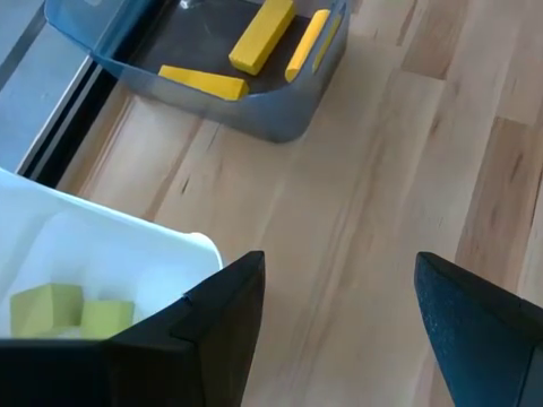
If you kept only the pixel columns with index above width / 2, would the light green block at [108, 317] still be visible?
no
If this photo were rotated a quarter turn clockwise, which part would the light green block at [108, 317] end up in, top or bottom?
top
